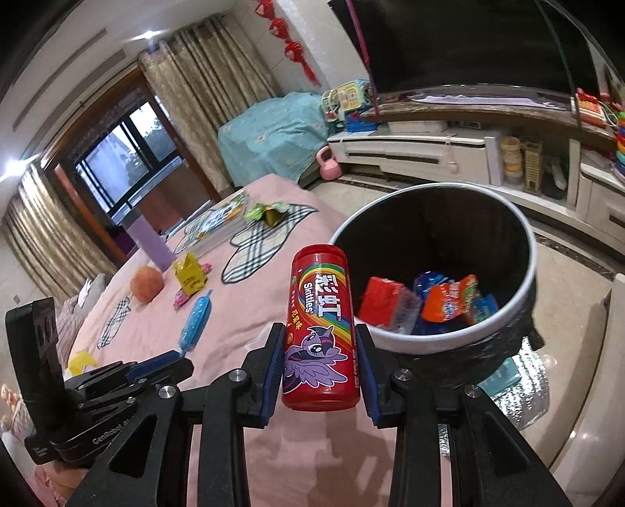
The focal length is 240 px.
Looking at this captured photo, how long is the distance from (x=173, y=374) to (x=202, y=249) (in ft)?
1.28

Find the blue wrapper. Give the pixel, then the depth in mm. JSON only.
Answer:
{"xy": [195, 319], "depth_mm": 169}

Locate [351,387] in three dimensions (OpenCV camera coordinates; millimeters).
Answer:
(14, 48, 89)

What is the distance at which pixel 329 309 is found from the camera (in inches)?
4.35

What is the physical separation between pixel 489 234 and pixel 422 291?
104 millimetres

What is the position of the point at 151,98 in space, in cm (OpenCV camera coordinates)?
(-176.1, -180.5, 159.9)

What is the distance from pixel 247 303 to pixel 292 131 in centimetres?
161.1

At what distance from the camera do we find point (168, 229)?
339.0 centimetres

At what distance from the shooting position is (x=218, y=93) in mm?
1817

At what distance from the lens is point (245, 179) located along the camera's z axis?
6.578 ft

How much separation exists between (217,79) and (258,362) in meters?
2.76

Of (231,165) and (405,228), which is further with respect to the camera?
(231,165)

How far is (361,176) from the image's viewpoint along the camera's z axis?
158.8 cm

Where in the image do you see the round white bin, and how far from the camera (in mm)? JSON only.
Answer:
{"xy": [524, 296], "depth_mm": 117}

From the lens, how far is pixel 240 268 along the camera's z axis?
371 mm

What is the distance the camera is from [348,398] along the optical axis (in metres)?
0.09

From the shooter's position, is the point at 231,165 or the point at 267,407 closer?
the point at 267,407

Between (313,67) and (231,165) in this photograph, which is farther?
(231,165)

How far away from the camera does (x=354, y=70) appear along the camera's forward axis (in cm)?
124.2
